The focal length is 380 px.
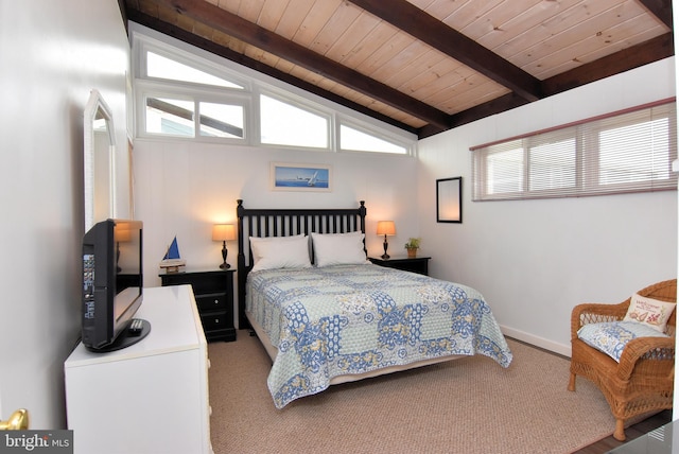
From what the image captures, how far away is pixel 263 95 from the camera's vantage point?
449 centimetres

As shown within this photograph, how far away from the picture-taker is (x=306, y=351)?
7.85 ft

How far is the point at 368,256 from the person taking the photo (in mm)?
4965

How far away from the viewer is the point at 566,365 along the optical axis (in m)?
3.11

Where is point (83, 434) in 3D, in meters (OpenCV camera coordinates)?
(-0.90, 0.73, 1.33)

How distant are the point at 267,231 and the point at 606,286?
10.9ft

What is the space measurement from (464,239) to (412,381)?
6.98 ft

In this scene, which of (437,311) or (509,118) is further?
(509,118)

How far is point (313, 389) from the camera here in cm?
235

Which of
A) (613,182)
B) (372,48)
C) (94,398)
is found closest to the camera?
(94,398)

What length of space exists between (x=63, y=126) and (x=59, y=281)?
58cm

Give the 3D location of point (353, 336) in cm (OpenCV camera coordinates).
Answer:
(10, 74, 254)

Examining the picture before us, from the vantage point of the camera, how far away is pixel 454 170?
15.1 ft

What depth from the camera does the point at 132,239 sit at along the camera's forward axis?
1785 mm

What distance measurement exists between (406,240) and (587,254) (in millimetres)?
2346

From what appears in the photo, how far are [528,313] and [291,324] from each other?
255 cm

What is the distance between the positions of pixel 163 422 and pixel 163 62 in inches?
152

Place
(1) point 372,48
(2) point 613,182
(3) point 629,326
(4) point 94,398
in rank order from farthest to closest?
(1) point 372,48
(2) point 613,182
(3) point 629,326
(4) point 94,398

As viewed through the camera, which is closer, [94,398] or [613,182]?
[94,398]

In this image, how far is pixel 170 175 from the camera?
403 cm

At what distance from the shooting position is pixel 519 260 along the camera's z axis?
3795mm

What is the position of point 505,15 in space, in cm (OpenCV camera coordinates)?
(122, -155, 276)
